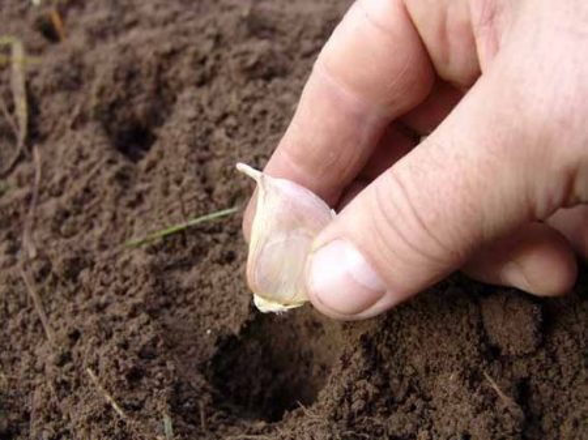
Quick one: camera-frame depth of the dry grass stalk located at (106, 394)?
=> 29.1 centimetres
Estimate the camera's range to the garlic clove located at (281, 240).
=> 28.7 centimetres
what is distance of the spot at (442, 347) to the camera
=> 29.0 centimetres
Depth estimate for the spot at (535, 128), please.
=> 24.7 centimetres
